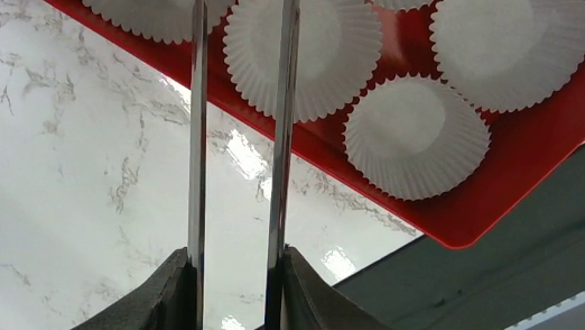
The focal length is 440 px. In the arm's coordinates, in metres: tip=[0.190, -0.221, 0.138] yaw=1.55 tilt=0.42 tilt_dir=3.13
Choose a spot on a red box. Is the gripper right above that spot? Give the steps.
Red box: at (532, 138)
Going straight down, the gripper lands at: (238, 135)
Error right in the picture ≈ 0.152 m
Error up in the picture ≈ 0.011 m
Picture right, in the arm's axes = (cos(yaw), sin(yaw)) = (cos(1.55), sin(1.55)) = (0.021, 1.000)
Picture up, in the arm's axes = (-sin(yaw), cos(yaw)) = (-1.000, 0.021)
Move = error right × picture right + error up × picture up = 0.152 × (0.021, 1.000) + 0.011 × (-1.000, 0.021) = (-0.008, 0.152) m
New position = tip + move = (0.190, -0.221) + (-0.008, 0.152) = (0.182, -0.069) m
Length of the move = √((-0.008)² + 0.152²) = 0.152 m
Lined up (within 0.02 m)? 0.152 ≥ 0.02, so no
